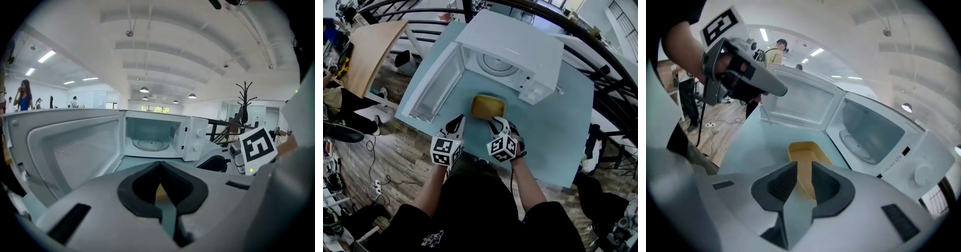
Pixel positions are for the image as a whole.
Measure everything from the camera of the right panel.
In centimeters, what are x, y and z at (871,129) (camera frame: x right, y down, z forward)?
(42.7, 2.7, 38.5)

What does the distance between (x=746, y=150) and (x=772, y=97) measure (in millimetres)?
227

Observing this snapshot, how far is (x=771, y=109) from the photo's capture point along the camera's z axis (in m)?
0.32

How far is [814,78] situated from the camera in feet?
0.88

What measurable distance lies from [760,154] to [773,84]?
207 millimetres

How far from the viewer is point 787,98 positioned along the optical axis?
30.9 centimetres

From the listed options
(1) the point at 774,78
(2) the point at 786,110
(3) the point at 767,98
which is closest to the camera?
(1) the point at 774,78

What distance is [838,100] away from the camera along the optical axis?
330 millimetres

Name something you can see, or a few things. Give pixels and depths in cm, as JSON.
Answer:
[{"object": "container", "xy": [804, 156], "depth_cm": 24.1}]

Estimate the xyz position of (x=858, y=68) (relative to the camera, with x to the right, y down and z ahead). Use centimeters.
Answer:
(184.2, -195.2, 185.4)

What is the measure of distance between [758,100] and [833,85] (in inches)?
11.78

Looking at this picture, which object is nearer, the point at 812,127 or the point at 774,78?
the point at 774,78

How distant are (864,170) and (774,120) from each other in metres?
0.43

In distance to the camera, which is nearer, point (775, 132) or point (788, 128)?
point (775, 132)

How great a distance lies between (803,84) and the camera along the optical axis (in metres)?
0.28

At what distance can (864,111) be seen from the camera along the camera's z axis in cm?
41.1

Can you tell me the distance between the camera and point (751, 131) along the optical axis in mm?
260

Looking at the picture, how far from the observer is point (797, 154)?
0.24 meters
